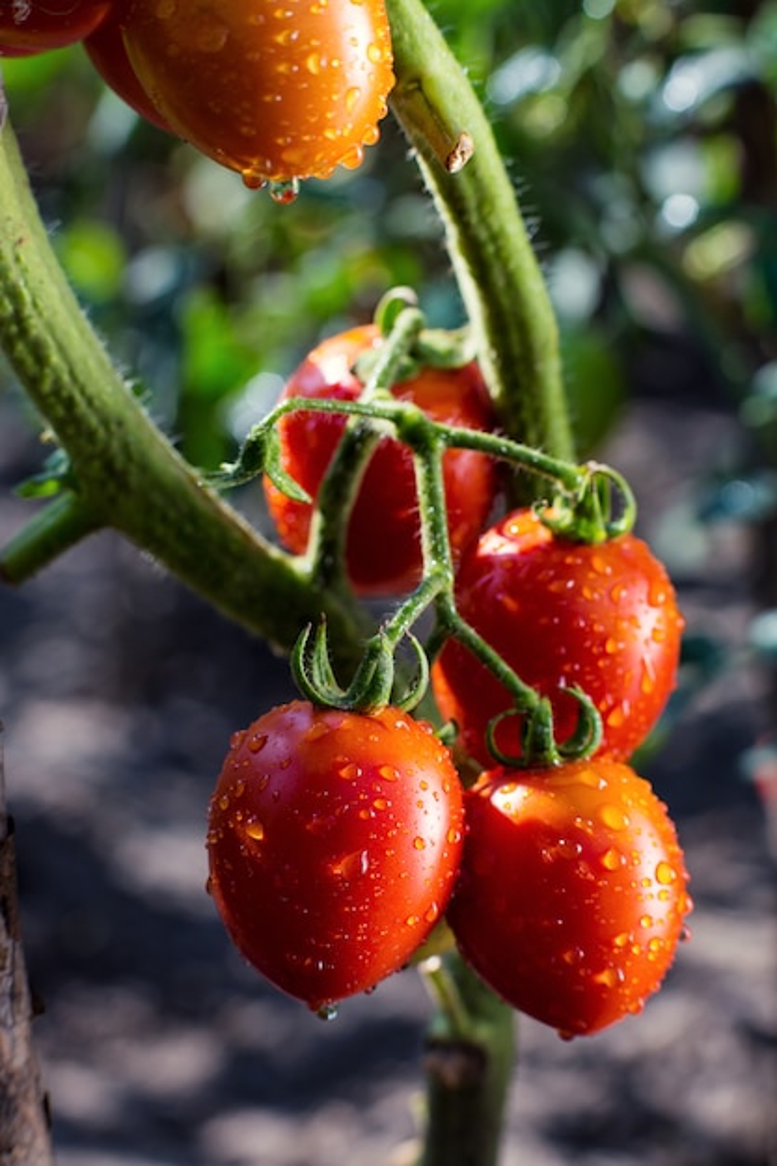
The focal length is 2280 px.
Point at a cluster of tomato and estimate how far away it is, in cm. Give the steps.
Location: (394, 786)
Opposite edges: (433, 373), (505, 999)
Size in the image = √((505 - 433)² + (999 - 373)²) = 630 px
Real size ≈ 12.0 cm
Distance = focal length · real size / size in the image = 2280 · 12.0 / 630 = 43.4 cm
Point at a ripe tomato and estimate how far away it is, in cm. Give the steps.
Location: (332, 846)
Opposite edges: (310, 1006), (354, 716)
Size in the image = √((354 - 310)² + (1006 - 716)²) = 293 px
Real size ≈ 5.3 cm
Distance = focal length · real size / size in the image = 2280 · 5.3 / 293 = 41.2 cm
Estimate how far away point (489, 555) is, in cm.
46.5
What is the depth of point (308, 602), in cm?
49.1
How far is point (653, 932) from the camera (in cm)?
43.9
